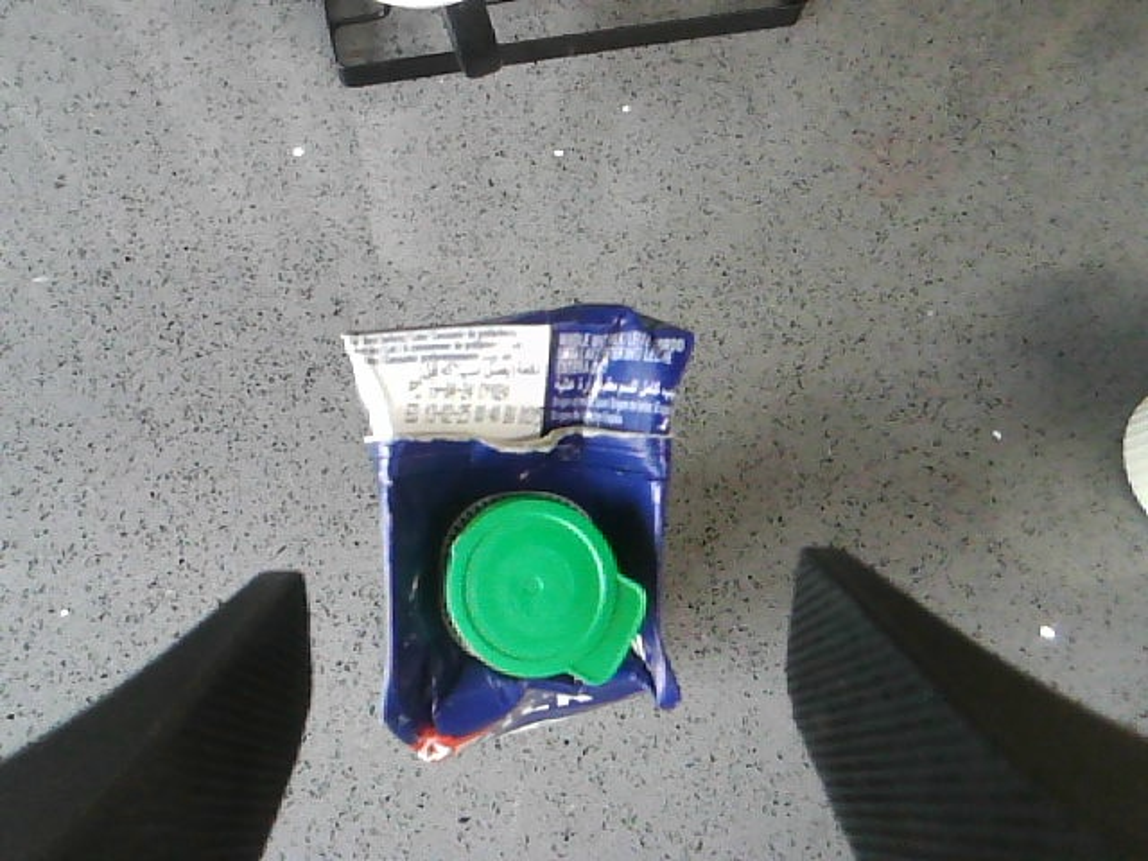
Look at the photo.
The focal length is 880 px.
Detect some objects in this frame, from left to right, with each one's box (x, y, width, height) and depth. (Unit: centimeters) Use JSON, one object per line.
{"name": "black metal rack", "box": [325, 0, 480, 86], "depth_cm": 41.0}
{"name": "dark blue packet", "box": [344, 305, 348, 456], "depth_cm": 17.7}
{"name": "green plastic cap", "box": [445, 493, 201, 192], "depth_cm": 16.0}

